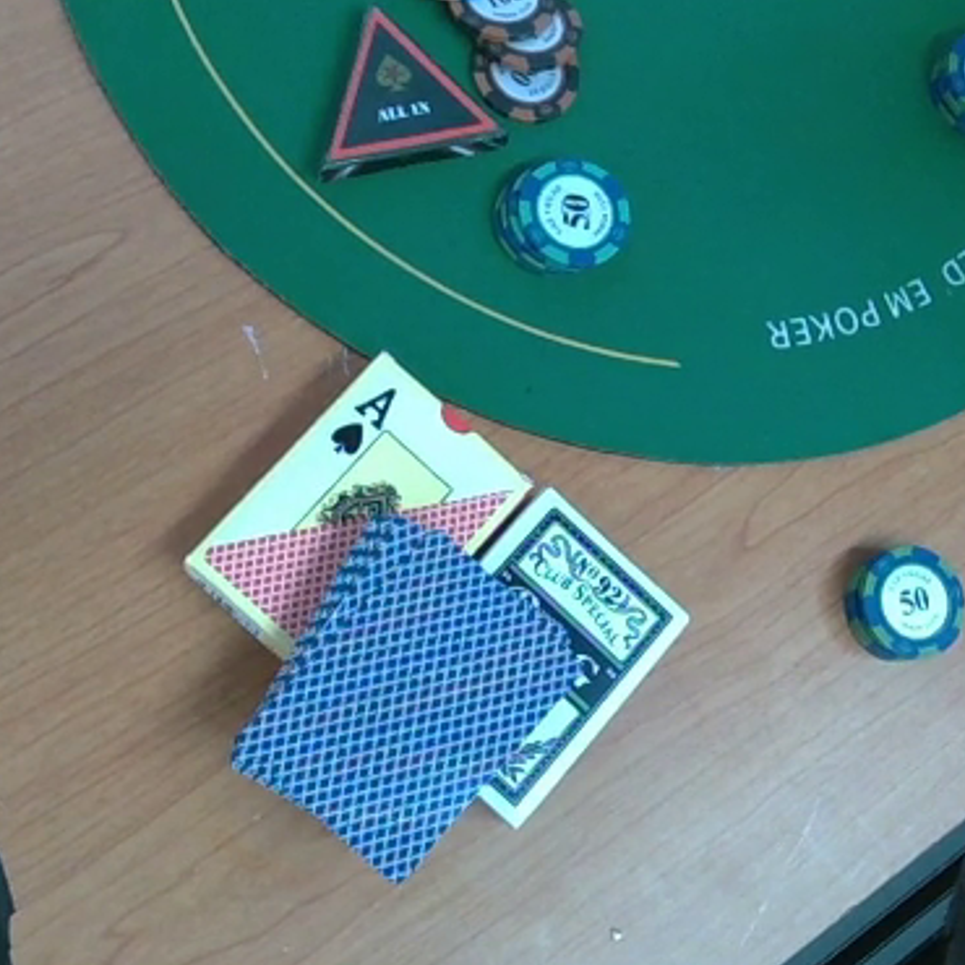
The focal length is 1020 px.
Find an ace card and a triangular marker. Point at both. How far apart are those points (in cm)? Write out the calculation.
Ace card: pixel (387, 452), depth ~ 32.3 cm
Triangular marker: pixel (405, 113), depth ~ 35.1 cm
Difference across the image ~ 12.0 cm
Depth difference = 35.1 - 32.3 = 2.8 cm
Straight-line distance = sqrt(difference across the image**2 + depth difference**2) = sqrt(12.0**2 + 2.8**2) = 12.3 cm
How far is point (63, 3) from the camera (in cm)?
34.6
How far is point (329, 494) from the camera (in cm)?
31.8
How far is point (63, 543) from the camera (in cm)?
32.1
